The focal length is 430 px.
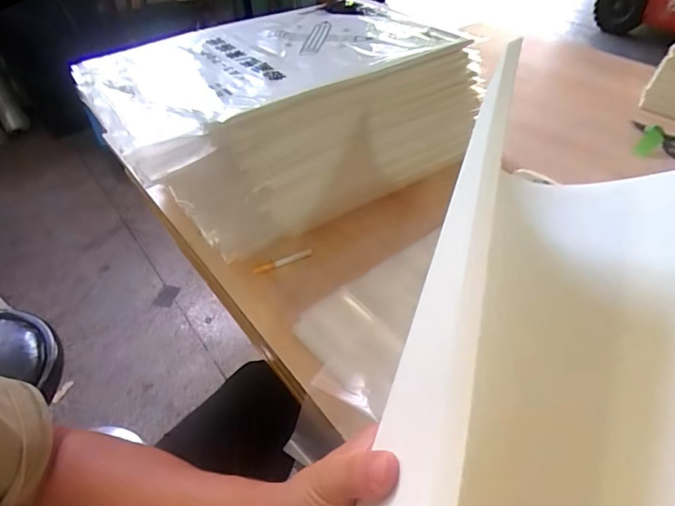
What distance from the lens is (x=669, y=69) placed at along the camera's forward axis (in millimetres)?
828

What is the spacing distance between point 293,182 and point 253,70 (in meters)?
0.158

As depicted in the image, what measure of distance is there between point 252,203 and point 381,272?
0.188 meters

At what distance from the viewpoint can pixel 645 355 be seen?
223 millimetres

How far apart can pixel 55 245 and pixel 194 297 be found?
74.0cm

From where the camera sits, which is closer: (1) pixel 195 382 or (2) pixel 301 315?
(2) pixel 301 315

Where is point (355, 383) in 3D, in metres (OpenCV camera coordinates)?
(0.018, 0.131, 0.437)

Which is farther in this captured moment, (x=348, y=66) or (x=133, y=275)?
(x=133, y=275)

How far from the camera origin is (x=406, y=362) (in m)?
0.266

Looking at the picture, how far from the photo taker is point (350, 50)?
0.597 metres

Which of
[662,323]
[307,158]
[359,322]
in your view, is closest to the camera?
[662,323]

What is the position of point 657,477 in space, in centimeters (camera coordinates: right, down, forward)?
(13.6, 9.6, 18.4)

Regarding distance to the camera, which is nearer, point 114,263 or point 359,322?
point 359,322

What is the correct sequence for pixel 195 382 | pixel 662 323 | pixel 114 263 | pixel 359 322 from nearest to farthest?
pixel 662 323, pixel 359 322, pixel 195 382, pixel 114 263

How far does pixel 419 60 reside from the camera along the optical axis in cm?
58.2

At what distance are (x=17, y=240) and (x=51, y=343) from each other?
4.439ft

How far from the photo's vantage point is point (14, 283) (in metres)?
1.673

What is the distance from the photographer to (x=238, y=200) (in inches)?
20.78

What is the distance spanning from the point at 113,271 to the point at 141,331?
319 millimetres

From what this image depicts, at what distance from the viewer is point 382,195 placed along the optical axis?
67.3cm

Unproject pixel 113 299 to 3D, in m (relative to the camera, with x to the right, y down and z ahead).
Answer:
(-0.812, 0.168, 1.580)

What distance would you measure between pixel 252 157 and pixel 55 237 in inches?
67.71

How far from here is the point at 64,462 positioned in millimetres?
338
